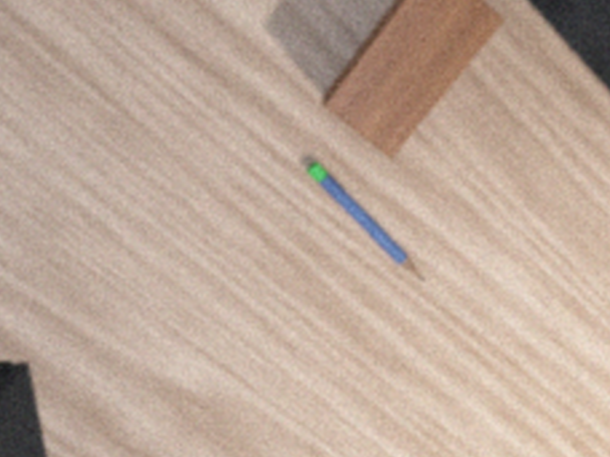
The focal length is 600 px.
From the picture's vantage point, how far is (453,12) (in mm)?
311

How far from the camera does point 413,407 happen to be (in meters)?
0.45

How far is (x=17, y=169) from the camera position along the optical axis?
39.9 cm

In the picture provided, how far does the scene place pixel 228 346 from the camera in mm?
434

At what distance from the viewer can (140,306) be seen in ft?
1.40

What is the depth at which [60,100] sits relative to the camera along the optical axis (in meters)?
0.38

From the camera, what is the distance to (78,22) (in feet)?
1.21

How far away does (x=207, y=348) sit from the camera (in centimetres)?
43.5
